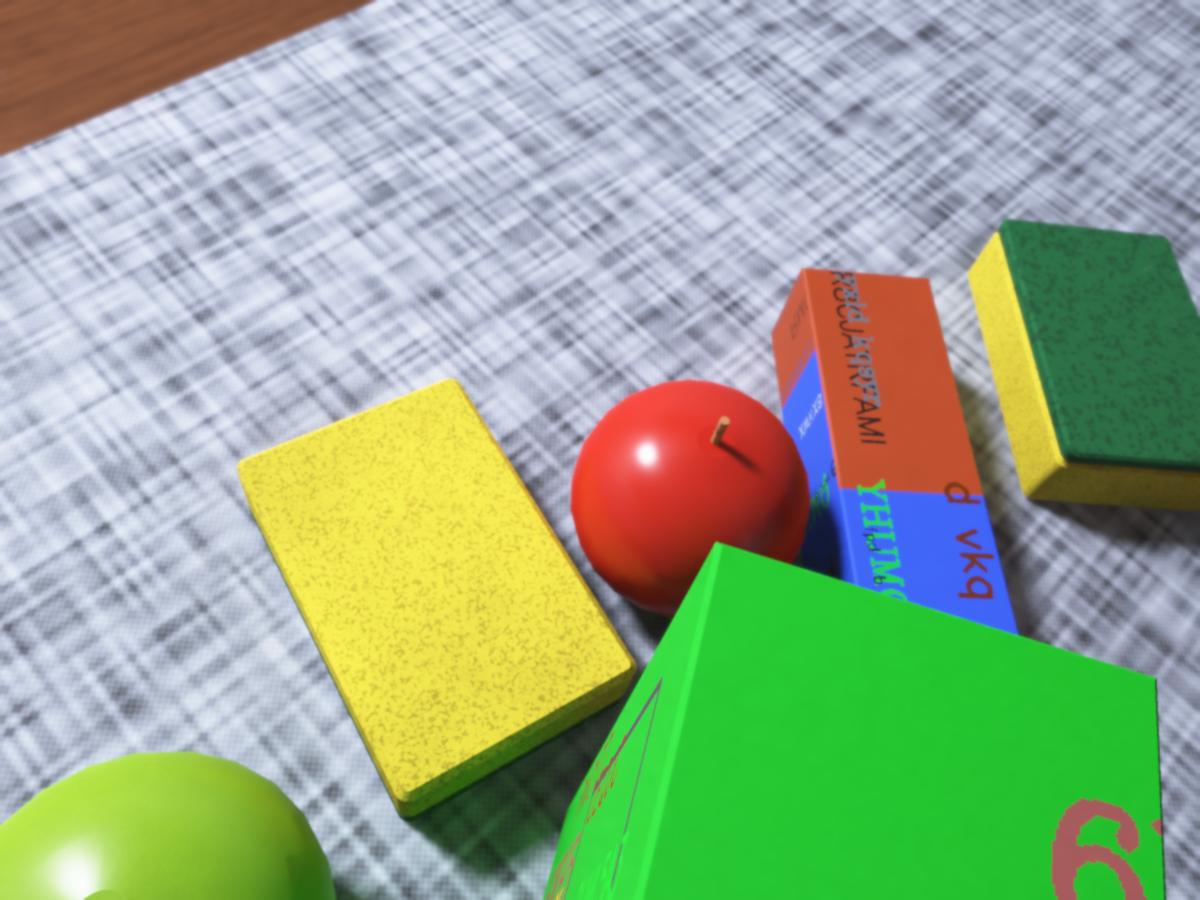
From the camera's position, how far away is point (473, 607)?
0.267m

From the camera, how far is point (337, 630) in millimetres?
259

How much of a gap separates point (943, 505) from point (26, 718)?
0.856 ft

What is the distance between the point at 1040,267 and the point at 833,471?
0.132 metres

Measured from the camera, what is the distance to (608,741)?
203mm

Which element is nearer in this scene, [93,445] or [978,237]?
[93,445]

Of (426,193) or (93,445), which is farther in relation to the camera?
(426,193)

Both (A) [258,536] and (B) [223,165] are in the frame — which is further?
(B) [223,165]

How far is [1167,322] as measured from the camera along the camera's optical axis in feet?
1.169

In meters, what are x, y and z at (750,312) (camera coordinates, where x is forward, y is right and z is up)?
(0.373, 0.056, 0.052)

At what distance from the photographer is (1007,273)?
0.368 metres

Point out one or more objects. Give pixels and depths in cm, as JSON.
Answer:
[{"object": "sponge", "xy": [1093, 363], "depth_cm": 34.1}]

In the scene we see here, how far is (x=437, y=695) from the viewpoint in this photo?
0.832 ft

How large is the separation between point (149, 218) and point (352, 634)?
0.189m

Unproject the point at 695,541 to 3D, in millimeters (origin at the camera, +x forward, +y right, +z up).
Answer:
(257, 25, -24)

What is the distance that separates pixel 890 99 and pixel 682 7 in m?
0.105

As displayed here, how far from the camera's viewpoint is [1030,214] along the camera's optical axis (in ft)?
1.391

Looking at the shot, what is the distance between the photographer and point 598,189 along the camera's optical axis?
395 mm
